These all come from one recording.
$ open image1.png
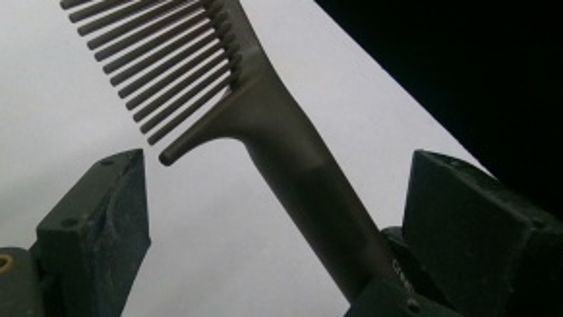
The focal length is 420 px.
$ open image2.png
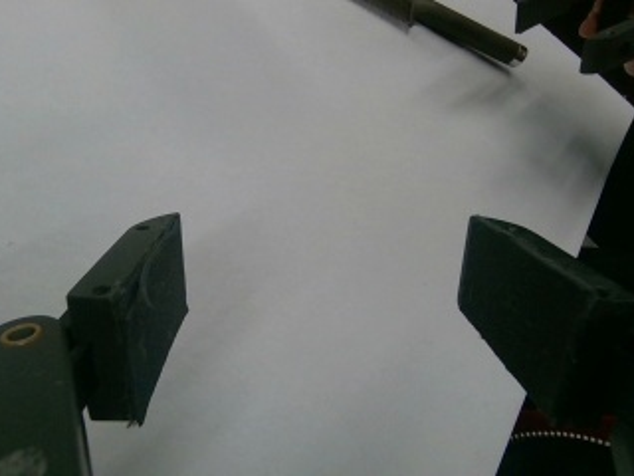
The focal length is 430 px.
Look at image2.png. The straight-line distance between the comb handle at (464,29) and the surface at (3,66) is 34.6 centimetres.
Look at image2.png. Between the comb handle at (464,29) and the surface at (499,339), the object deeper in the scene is the comb handle at (464,29).
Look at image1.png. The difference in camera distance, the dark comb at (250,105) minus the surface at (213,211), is -13.7 centimetres.
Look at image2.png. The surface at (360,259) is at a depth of 20.6 centimetres.
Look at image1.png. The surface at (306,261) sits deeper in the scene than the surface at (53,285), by 18.4 centimetres.
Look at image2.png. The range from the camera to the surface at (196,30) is 23.6 centimetres.
